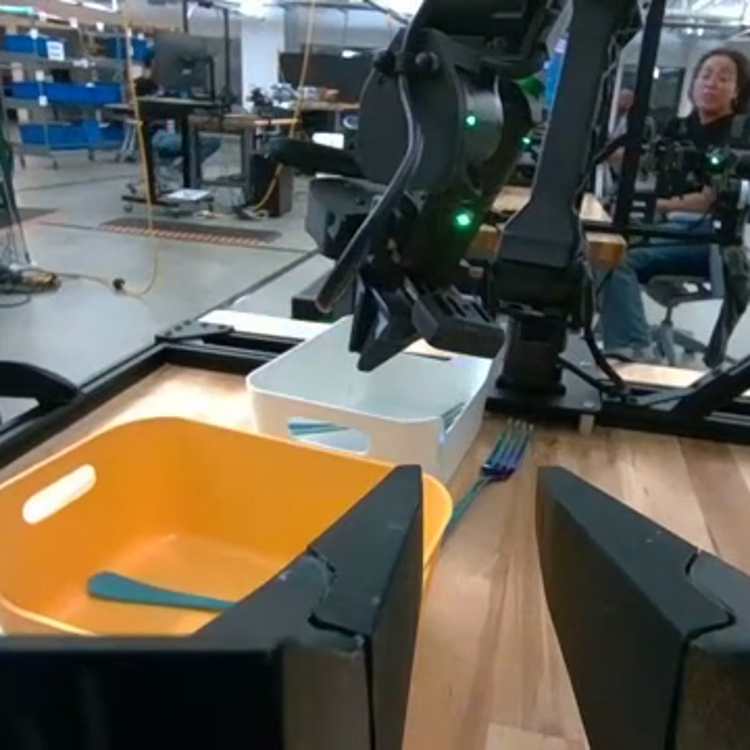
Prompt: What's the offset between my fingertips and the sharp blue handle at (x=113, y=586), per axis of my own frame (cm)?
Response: 18.1 centimetres left, 17.6 centimetres down and 21.0 centimetres forward

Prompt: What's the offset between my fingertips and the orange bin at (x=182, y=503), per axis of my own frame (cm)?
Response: 15.8 centimetres left, 15.3 centimetres down and 26.0 centimetres forward

